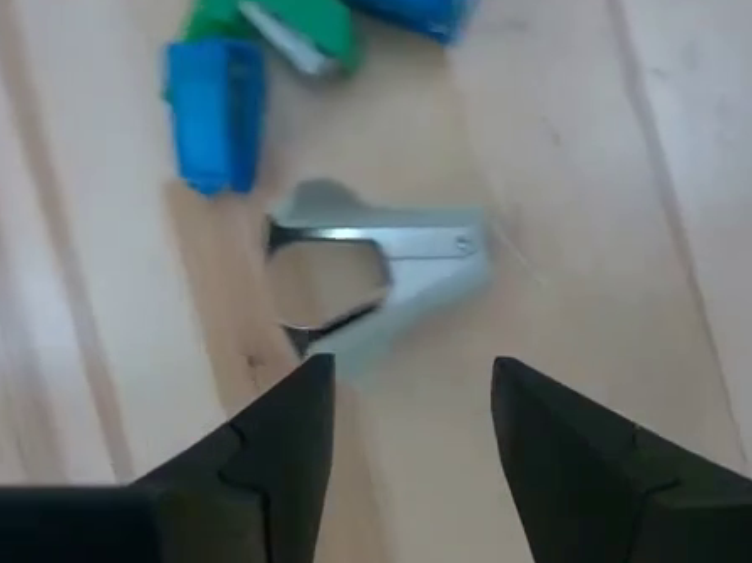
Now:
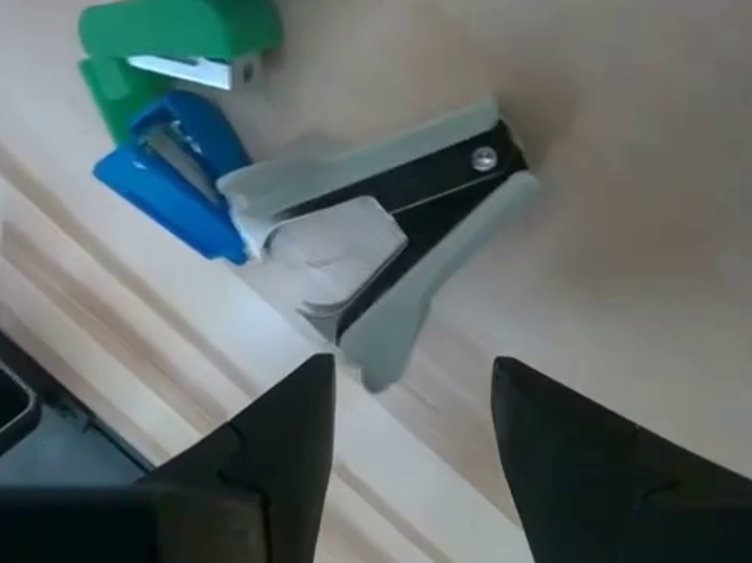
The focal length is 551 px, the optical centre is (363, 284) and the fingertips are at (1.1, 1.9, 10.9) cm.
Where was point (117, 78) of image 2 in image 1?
[224, 6]
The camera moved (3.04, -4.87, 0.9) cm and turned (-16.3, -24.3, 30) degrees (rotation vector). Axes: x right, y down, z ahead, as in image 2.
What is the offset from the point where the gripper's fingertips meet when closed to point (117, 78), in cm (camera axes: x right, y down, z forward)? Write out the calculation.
In image 1: (224, 6)
Lens distortion: small
Corrected for the turn = (224, 6) rotated by (16.3, 24.3, -30) degrees = (271, -125)
Shift in y = -125 − 78 = -203 px
Pixels from centre = -125 − 284 = -409 px
Depth = (focal length × move down − pixels from centre × move ahead) ÷ shift = (551 × (-4.87) − (-409) × 0.9) ÷ (-203) = (-2683.37 − (-368.1)) ÷ (-203) = -2315.27 ÷ (-203) = 11.4 cm
Right of the camera = (x − centre x) × depth ÷ focal length = (117 − 363) × 11.4 ÷ 551 = -5.1 cm
Down from the camera = (y − centre y) × depth ÷ focal length = (78 − 284) × 11.4 ÷ 551 = -4.3 cm
From the fingertips = (right, down, depth) − fingertips = (-5.1, -4.3, 11.4) − (1.1, 1.9, 10.9) = (-6.2, -6.2, 0.5) cm
If I closed now, would that point be between the fingertips? no
